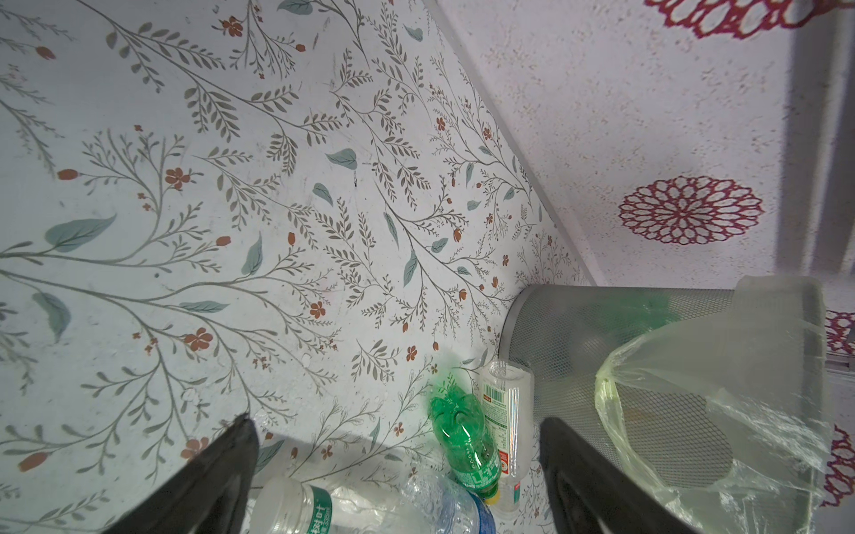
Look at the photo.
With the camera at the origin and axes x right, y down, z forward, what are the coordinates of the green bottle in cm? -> (6.5, 17.1, 32.8)
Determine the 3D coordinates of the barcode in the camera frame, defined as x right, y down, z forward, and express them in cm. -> (11.8, 15.5, 38.3)
